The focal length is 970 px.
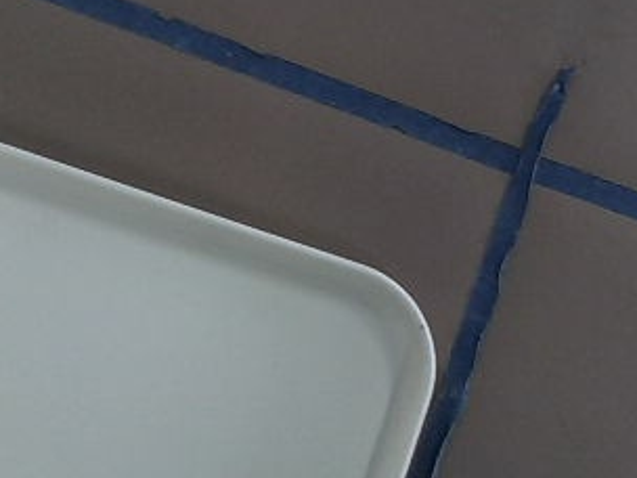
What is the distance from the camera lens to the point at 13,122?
32.7 cm

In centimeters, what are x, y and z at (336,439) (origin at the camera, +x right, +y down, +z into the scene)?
(0.6, 6.6, 32.0)

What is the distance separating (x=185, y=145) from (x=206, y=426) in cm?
9.3

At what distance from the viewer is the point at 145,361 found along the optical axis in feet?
1.050

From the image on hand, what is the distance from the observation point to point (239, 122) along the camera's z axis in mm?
333

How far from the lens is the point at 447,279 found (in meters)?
0.332

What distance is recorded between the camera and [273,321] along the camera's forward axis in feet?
1.061

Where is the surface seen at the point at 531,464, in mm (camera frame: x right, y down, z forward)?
(73, 77, 327)

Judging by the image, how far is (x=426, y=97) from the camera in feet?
1.111

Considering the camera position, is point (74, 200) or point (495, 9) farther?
point (495, 9)

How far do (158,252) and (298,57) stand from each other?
0.081 metres

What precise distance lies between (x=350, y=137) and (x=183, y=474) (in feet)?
0.407

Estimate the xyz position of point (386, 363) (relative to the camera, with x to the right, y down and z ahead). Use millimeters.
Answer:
(23, 41, 323)

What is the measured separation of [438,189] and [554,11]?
0.258 feet

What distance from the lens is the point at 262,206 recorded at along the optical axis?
33.0cm

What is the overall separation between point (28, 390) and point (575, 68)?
0.704 ft

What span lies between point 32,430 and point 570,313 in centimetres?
18.1

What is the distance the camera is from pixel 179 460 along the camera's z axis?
1.041 ft

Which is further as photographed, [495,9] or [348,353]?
[495,9]

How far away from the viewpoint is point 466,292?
332mm
